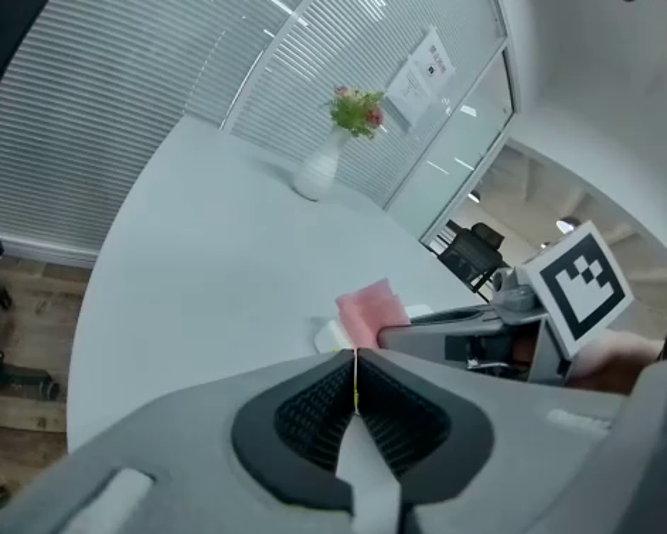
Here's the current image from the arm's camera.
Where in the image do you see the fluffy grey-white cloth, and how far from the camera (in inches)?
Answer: Fluffy grey-white cloth not visible.
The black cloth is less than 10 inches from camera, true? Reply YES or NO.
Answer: Not in the image.
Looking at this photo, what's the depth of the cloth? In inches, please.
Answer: 8 inches.
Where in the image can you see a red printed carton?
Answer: No red printed carton in view.
